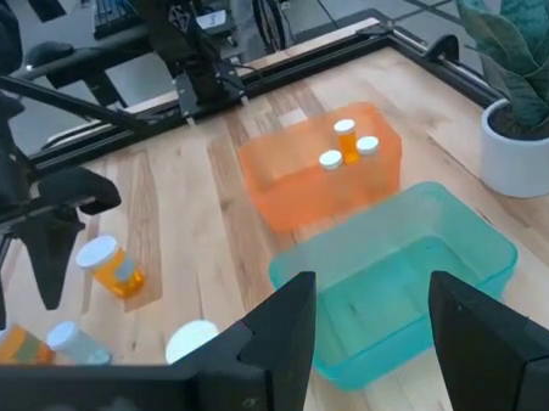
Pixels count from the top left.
How much up-down offset separates the round white cap at [197, 332] from the TCP's approach line in the tool frame?
[1] up by 5.7 in
[2] down by 5.7 in
2
Estimate the straight-line distance from the gripper tips to the orange bin at [300, 192].
[1] 20.5 in
[2] 13.9 in
2
The round white cap at [197, 332] sits on which side of the fingers, left or right?
[1] right
[2] left
2
How far must you still advance to be level with the round white cap at [197, 332]?
[1] 3.3 in
[2] 6.9 in
2
